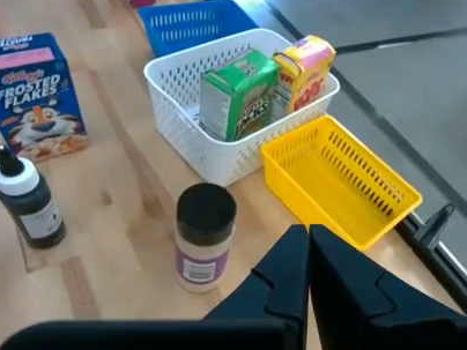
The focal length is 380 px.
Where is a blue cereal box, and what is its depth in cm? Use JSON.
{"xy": [30, 96], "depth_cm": 34.2}
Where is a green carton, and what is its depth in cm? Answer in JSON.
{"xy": [232, 102], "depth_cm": 34.6}
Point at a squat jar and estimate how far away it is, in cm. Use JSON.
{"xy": [202, 235], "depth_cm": 26.9}
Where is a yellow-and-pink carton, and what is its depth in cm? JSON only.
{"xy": [305, 68], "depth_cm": 38.4}
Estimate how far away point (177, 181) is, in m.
0.421
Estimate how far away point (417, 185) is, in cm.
165.8
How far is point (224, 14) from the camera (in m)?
0.598
